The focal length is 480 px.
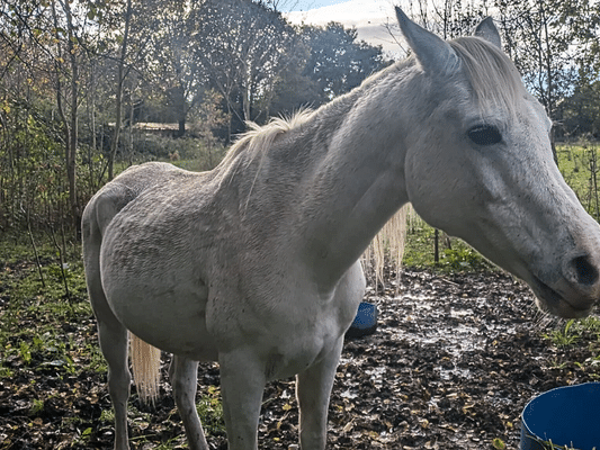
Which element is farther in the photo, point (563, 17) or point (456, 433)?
point (563, 17)

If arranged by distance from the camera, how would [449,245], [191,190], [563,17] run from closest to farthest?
1. [191,190]
2. [563,17]
3. [449,245]

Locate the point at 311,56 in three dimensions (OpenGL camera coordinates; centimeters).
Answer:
(62, 932, -2634)

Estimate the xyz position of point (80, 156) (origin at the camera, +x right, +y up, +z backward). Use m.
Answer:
(-4.46, 1.38, -9.62)

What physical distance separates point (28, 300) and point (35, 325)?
3.26 feet

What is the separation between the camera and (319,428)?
6.52ft

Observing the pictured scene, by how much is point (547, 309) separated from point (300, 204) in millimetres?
808

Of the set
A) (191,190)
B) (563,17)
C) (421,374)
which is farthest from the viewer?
(563,17)

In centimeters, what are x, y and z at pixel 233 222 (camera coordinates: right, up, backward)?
(-24, 1, -174)

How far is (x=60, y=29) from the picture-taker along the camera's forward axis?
2.87 meters

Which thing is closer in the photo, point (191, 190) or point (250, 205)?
point (250, 205)

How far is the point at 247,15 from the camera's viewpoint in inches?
644

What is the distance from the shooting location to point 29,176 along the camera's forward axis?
25.9ft

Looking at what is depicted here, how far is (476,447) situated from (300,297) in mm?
2048

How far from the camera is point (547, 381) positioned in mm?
3628

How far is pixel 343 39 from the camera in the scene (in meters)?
28.7

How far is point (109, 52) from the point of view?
8.92 metres

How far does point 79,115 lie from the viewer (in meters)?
13.4

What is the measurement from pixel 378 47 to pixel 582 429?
94.3 ft

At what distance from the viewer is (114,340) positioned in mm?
2710

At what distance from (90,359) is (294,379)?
181cm

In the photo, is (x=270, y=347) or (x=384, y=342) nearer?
(x=270, y=347)

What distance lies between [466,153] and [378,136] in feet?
0.94
